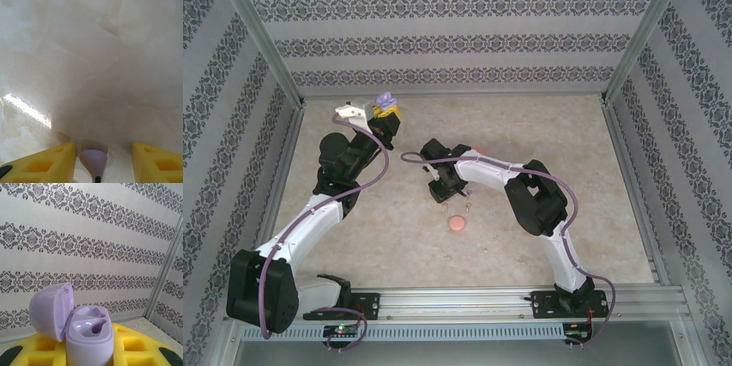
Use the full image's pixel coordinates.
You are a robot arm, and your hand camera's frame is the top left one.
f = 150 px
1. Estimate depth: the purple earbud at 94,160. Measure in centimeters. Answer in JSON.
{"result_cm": 8.6}
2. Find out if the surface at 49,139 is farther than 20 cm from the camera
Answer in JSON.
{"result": false}
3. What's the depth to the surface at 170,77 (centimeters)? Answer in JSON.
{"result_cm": 8.0}
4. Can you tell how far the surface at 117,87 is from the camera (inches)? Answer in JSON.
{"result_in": 3.3}
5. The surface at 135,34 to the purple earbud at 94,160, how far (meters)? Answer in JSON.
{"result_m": 0.073}
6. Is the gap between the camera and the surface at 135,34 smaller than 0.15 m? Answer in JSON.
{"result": true}
